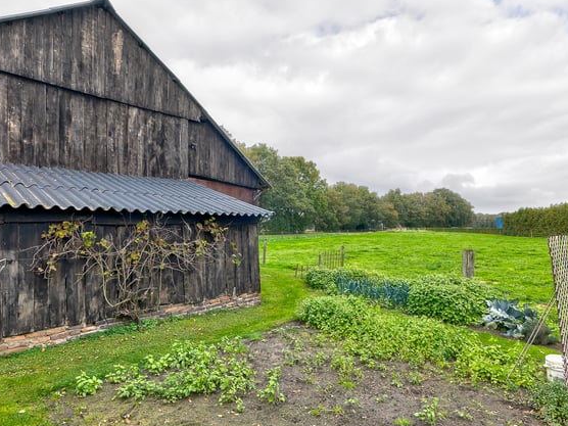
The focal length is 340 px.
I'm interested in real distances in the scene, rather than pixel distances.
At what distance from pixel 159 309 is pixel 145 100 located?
5801 millimetres

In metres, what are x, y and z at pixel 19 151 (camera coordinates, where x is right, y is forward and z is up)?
(-5.84, 6.93, 1.35)

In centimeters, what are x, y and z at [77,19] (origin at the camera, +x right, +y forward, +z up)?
(-505, 786, 469)

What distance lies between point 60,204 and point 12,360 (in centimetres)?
277

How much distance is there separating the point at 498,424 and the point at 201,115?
10.2 m

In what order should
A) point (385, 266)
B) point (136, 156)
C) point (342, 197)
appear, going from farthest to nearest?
point (342, 197) → point (385, 266) → point (136, 156)

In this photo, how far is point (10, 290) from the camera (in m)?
5.55

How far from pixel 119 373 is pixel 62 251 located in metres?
2.82

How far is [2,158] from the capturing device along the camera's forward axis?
21.9 feet

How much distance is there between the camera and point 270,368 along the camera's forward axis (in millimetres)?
5331

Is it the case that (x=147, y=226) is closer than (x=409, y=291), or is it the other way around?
(x=147, y=226)

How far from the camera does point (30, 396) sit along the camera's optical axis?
410 centimetres

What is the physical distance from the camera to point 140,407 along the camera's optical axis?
3.98 metres

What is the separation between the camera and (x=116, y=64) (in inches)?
342

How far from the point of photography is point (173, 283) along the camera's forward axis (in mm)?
8149

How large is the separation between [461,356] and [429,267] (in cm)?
1234

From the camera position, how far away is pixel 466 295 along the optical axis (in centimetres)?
876

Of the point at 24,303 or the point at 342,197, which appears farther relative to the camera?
the point at 342,197

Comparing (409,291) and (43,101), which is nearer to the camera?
(43,101)

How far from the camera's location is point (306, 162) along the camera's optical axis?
59.5 metres

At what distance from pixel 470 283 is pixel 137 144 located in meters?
9.92

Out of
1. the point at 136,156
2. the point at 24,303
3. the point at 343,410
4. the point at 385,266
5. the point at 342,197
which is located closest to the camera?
the point at 343,410

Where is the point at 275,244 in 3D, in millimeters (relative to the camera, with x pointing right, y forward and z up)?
(-961, 32484, -3094)
